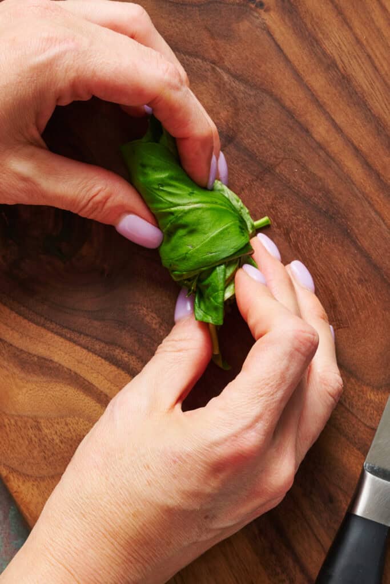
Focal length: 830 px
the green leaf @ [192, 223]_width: 36 mm
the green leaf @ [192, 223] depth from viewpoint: 321 mm
